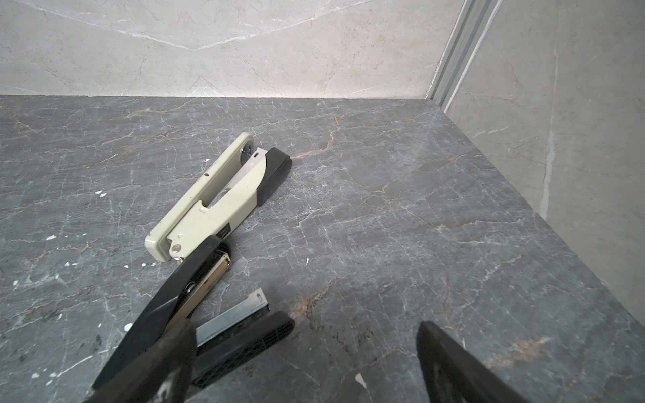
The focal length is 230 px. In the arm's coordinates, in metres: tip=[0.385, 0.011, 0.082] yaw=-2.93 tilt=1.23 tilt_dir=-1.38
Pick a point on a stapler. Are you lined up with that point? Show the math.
Stapler: pixel (243, 178)
Spot straight below the gripper: (300, 368)
Gap right in the picture ~ -0.059 m
Gap up in the picture ~ 0.140 m
Picture right, in the arm's axes = (cos(yaw), sin(yaw)) = (cos(-2.93), sin(-2.93)) = (-0.978, -0.210)
Picture up, in the arm's axes = (-sin(yaw), cos(yaw)) = (0.210, -0.978)
Move = gap right * picture right + gap up * picture up = -0.059 * (-0.978, -0.210) + 0.140 * (0.210, -0.978) = (0.087, -0.125) m
Goal = tip + move = (0.385, 0.011) + (0.087, -0.125) = (0.472, -0.114) m
Distance to move = sqrt(0.087**2 + (-0.125)**2) = 0.152 m
Lined up (within 0.02 m)? 0.152 >= 0.02, so no
